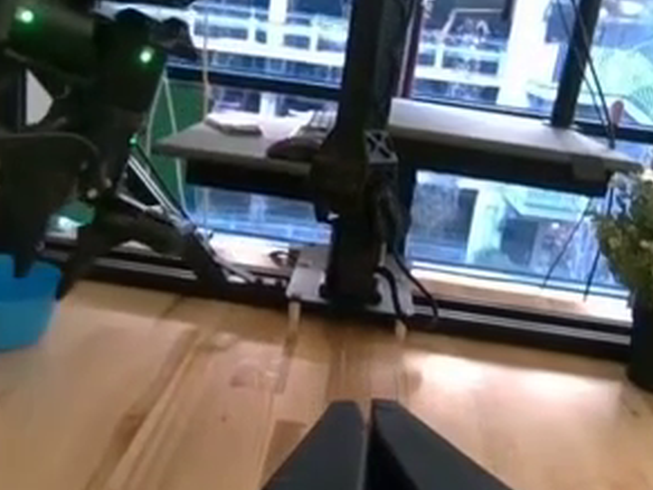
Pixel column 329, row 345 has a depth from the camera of 67 cm.
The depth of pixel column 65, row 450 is 44 cm.
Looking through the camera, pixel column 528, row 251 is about 339 cm away.
